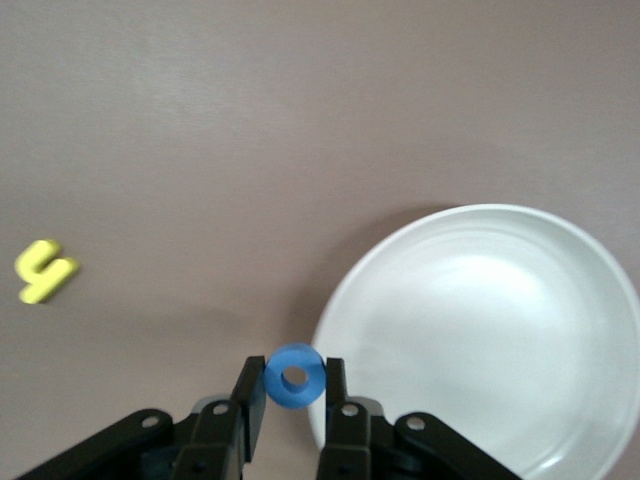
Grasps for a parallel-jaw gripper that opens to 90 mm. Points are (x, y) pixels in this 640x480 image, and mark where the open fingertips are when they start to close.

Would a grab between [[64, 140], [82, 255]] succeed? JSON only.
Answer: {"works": false, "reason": "misses"}

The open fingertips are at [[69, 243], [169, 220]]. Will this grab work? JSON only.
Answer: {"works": false, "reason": "misses"}

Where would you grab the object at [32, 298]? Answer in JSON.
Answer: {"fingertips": [[13, 242], [72, 299]]}

